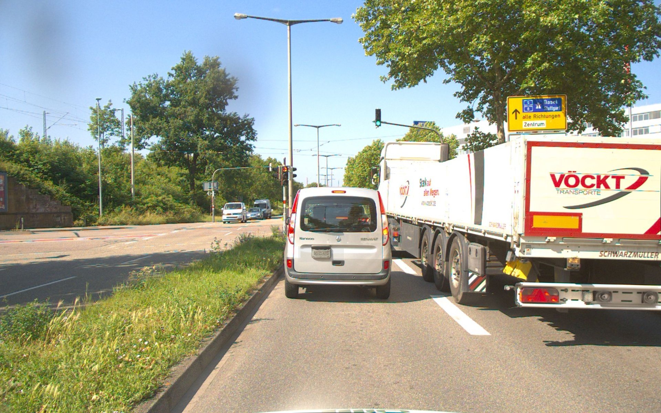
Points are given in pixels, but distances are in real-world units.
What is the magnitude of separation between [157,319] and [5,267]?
44.0 ft

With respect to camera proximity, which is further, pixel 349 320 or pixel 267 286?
pixel 267 286

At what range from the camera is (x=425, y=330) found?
22.2 ft

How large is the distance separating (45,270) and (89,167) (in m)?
36.3

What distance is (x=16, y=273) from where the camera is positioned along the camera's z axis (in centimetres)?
1474

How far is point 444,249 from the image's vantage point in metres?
9.94

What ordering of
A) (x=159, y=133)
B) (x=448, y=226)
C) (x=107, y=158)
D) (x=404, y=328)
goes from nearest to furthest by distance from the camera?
(x=404, y=328)
(x=448, y=226)
(x=107, y=158)
(x=159, y=133)

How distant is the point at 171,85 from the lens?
73183 mm

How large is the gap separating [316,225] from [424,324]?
8.20ft

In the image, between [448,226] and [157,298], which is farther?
[448,226]

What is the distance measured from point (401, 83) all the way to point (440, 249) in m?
12.1

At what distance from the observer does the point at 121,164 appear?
214 feet

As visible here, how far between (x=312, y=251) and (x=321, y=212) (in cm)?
192

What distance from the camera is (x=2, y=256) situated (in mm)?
21422

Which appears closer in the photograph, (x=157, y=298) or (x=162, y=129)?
(x=157, y=298)

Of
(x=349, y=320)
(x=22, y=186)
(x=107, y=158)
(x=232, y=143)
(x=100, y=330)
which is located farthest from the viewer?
(x=232, y=143)

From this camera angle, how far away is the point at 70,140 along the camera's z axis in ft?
189

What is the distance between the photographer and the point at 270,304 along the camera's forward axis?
8.54m

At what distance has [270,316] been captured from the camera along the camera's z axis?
758 cm

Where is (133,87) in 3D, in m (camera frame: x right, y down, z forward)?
(-26.96, -14.57, 73.86)

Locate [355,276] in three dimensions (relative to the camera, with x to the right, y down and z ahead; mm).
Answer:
(311, 1092, 8624)

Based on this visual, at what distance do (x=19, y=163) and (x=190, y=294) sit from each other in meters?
45.1

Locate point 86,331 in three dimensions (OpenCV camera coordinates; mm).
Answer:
(-2506, 1228, 5588)
